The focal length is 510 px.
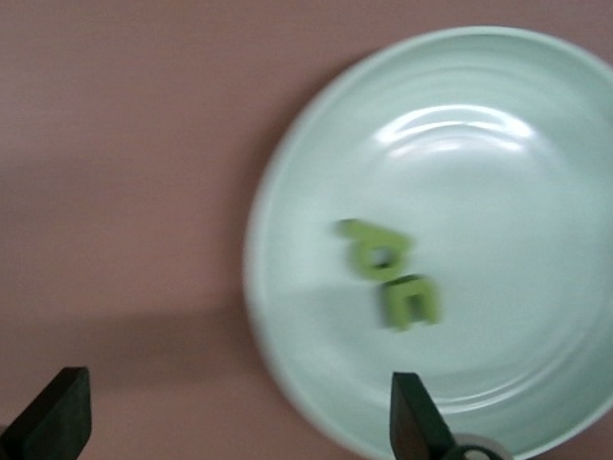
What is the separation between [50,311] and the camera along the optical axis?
0.742 feet

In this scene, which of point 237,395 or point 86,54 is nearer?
point 86,54

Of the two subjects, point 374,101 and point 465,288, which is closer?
point 374,101

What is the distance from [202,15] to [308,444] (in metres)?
0.21

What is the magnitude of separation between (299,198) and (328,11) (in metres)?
0.09

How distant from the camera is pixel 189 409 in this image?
24.5cm

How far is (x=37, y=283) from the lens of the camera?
0.22m

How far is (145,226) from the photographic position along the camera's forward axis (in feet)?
0.74

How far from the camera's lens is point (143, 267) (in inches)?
9.04

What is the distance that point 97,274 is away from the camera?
227 mm

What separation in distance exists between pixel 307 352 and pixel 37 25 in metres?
0.18

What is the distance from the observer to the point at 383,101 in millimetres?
223

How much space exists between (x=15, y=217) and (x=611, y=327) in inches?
11.02

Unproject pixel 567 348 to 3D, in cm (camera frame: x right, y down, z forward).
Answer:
(12.7, 5.7, 26.1)

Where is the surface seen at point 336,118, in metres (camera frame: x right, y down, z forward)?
(0.012, -0.047, 0.216)

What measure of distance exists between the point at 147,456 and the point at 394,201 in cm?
16.9

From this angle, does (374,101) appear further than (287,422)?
No

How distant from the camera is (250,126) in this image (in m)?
0.23

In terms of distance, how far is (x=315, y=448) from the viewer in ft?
0.85

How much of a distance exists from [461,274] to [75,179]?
0.18m

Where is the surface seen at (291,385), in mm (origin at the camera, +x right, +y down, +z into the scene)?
(-7, 66, 224)
